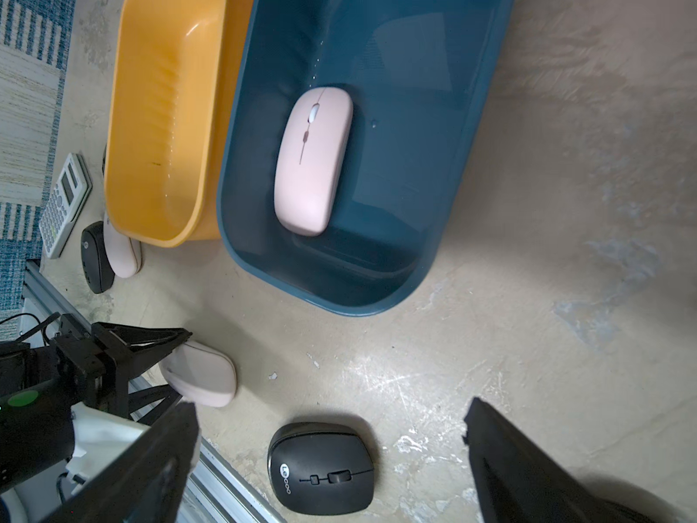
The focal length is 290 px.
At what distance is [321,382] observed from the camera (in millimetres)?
254

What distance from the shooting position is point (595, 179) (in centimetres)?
17.5

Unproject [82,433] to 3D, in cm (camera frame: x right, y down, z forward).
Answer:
(-19.2, 11.5, 19.9)

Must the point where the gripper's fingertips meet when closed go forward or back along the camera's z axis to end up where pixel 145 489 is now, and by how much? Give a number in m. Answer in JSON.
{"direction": "back", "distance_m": 0.025}

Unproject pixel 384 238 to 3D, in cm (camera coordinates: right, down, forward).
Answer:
(2.6, -1.7, 22.5)

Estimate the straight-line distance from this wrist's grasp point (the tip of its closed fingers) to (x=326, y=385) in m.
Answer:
0.165

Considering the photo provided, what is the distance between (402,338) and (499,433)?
13.9cm

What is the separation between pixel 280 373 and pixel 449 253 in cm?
18.1

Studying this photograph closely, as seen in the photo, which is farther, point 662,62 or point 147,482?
point 662,62

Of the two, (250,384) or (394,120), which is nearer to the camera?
(394,120)

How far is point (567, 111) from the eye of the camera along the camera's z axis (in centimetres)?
18.0

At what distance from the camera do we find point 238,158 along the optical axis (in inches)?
8.41

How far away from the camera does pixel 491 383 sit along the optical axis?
0.197 meters

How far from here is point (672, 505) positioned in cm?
16.1

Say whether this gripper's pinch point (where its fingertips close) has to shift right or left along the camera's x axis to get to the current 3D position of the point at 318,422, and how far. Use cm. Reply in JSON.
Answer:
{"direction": "left", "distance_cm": 2.1}

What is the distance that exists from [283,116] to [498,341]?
221 millimetres

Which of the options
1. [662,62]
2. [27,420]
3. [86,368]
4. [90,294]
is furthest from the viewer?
[90,294]

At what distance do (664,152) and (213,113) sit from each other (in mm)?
278

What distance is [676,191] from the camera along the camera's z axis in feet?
0.528

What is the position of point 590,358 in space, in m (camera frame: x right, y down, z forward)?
(0.136, 0.051, 0.176)

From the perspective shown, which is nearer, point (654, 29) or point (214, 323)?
point (654, 29)

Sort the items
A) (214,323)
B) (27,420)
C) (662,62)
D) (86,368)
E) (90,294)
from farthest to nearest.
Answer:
(90,294), (214,323), (86,368), (27,420), (662,62)

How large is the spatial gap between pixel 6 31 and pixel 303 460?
2.550 feet

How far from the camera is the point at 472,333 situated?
0.661ft

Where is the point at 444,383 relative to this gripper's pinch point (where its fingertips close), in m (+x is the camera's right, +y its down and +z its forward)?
(0.071, 0.029, 0.114)

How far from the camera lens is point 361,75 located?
0.761ft

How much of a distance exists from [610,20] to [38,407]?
0.426 m
